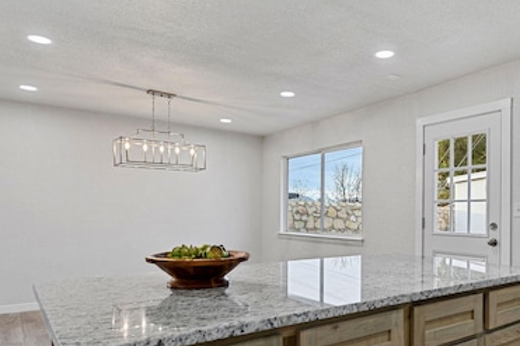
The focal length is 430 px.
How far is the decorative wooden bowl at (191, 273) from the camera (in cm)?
148.0
